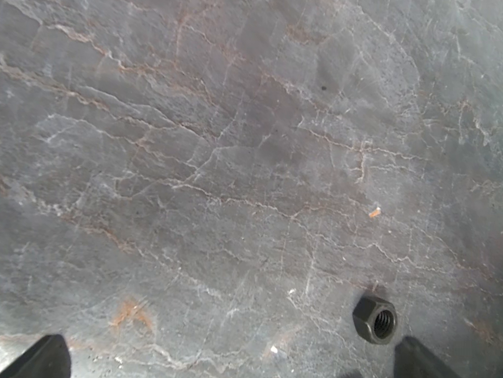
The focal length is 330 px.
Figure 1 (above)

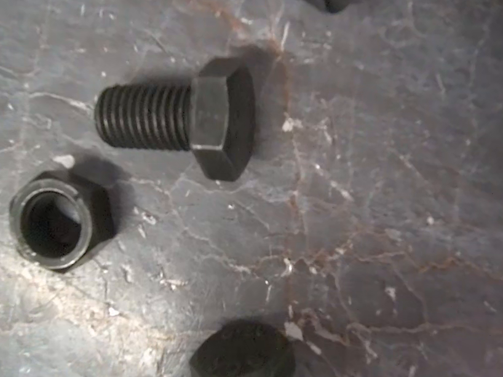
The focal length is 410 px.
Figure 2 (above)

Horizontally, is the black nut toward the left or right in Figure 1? Right
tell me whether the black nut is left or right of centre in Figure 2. Left
